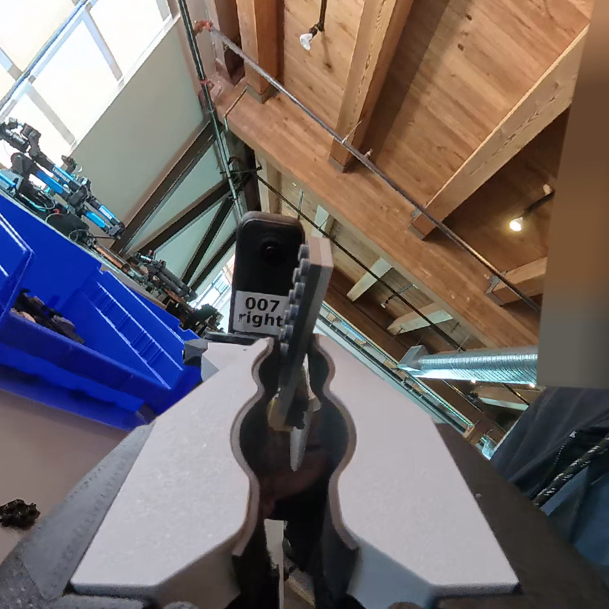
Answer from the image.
When the spot at [67, 396] and the spot at [514, 227] are compared by camera distance, the farther is the spot at [514, 227].
Of the long grey lego plate at pixel [304, 309] and the spot at [40, 188], the more distant from the viewpoint is the spot at [40, 188].
The actual distance between the spot at [348, 4] and the long grey lego plate at pixel [304, 309] is close to 443 centimetres.
Measured point to point, the spot at [514, 227] and the spot at [386, 406] are 452 centimetres apart.
